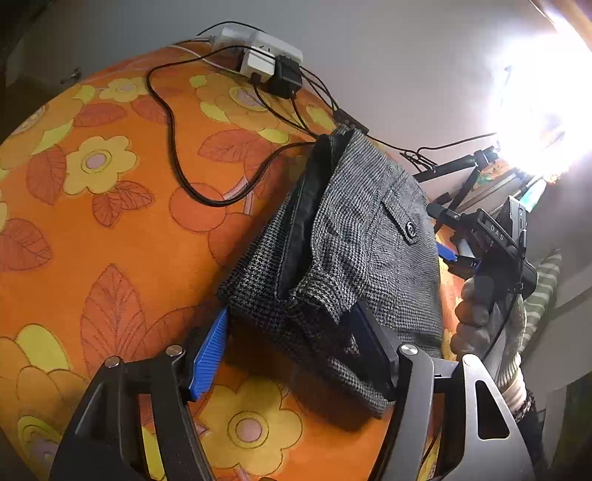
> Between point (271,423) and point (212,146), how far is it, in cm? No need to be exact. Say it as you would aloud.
Twenty-two centimetres
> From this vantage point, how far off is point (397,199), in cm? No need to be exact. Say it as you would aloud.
Twenty-one centimetres
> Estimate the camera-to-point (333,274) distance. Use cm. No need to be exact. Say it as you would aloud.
Thirteen centimetres
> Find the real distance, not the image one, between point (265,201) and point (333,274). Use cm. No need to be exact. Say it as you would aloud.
Nine centimetres
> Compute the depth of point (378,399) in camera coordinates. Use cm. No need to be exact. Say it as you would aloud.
Twelve centimetres
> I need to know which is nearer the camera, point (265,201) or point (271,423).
Point (271,423)
